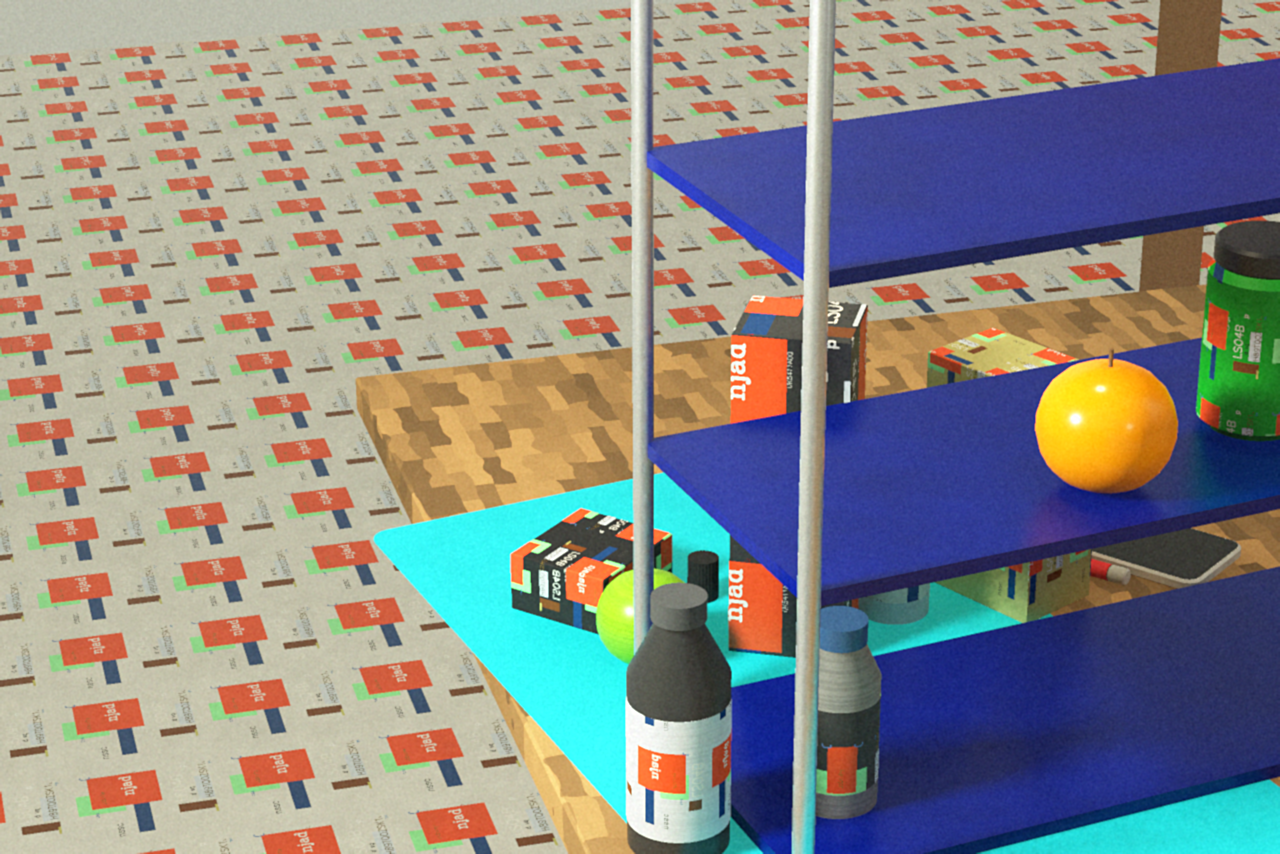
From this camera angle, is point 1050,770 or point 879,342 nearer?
point 1050,770

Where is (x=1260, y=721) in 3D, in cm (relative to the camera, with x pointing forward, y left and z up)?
(165.7, -36.1, -17.1)

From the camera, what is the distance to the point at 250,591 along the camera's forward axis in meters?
3.727

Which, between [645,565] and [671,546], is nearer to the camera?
[645,565]

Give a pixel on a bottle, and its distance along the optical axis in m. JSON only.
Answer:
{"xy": [678, 731], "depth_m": 1.500}

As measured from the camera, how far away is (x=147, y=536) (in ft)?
12.723

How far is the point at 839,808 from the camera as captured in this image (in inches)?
61.35

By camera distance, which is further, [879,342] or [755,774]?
[879,342]

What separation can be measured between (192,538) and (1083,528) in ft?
8.264

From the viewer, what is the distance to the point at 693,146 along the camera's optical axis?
5.050 ft

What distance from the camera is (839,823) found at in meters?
1.557

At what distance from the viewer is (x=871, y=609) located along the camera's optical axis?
178.9 centimetres

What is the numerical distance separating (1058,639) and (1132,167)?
0.363 m

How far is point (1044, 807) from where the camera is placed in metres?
1.571

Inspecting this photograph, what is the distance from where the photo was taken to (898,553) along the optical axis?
147.3 cm

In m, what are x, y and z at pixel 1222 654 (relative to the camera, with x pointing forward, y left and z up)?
(1.732, -0.354, -0.138)

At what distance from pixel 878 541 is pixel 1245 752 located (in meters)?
0.290

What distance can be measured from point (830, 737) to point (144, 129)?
4179 millimetres
